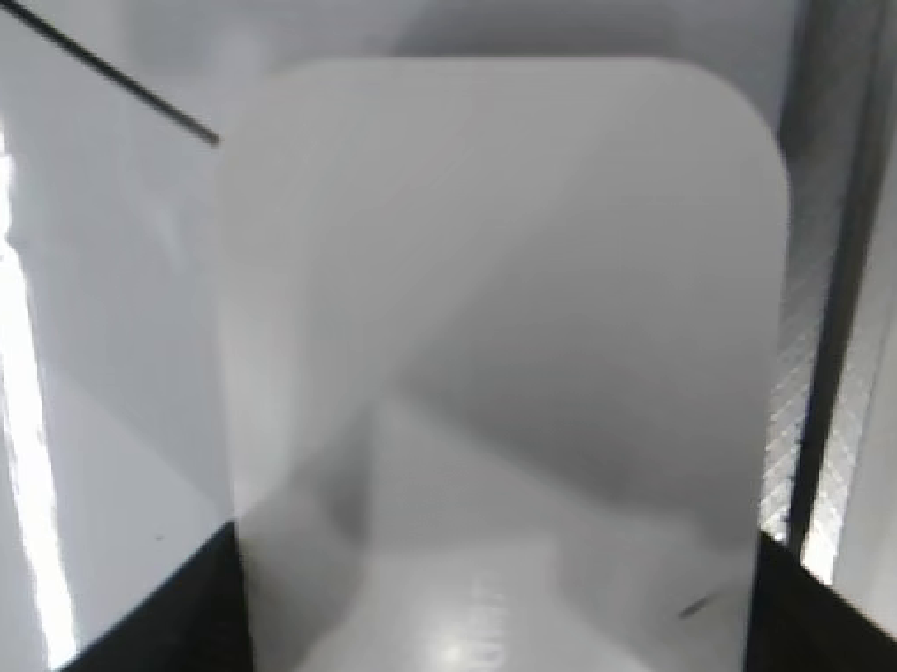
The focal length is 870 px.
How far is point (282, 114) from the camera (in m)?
0.090
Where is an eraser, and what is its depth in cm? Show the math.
Pixel: (494, 354)
Opposite edges: (230, 453), (763, 453)
Apparent size = 763 - 230 = 533 px
Real size ~ 6.1 cm
Distance from the camera = focal length * real size / apparent size = 870 * 6.1 / 533 = 10.0 cm
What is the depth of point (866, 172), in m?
0.114
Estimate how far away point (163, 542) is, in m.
0.145
